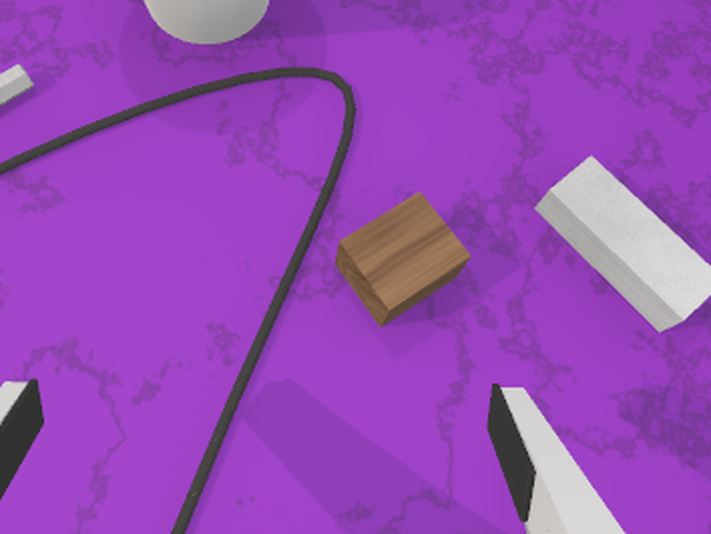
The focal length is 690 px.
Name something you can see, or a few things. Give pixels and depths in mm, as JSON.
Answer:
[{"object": "block", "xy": [400, 257], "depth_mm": 210}]

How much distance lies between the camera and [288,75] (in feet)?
0.818

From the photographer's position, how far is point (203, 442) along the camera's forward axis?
20.7 centimetres

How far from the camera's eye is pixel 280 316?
0.729 ft

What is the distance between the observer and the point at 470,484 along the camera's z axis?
0.211m

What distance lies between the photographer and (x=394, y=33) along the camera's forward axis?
0.862 ft

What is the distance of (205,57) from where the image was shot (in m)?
0.252

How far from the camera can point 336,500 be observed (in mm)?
206

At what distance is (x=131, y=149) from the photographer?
23.6 cm
